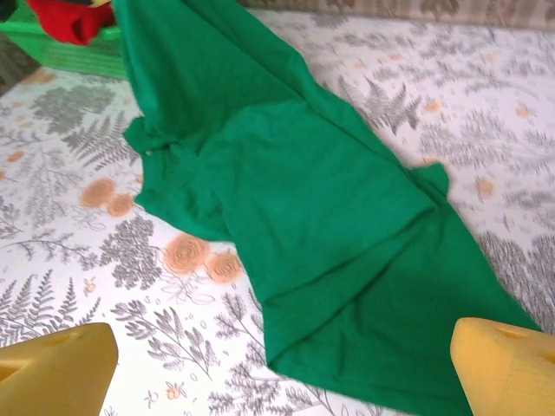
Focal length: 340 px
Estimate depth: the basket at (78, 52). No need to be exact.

It's roughly 19 inches from the lens.

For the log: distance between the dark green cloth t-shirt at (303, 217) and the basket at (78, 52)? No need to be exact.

About 17 inches apart.

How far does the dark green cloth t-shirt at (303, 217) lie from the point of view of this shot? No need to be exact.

The camera is 11 inches from the dark green cloth t-shirt at (303, 217).

